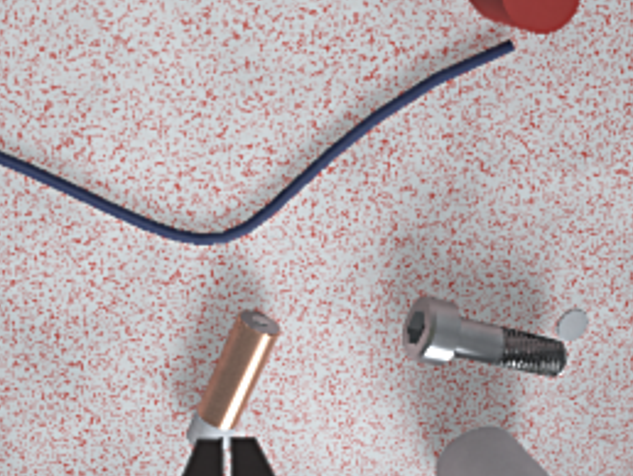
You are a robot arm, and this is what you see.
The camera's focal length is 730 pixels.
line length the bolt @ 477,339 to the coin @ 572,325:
7.1 centimetres
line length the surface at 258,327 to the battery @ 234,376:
2.5 centimetres
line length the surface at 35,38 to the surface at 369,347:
20.7 centimetres
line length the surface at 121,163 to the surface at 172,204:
2.8 centimetres
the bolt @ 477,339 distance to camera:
33.1 centimetres
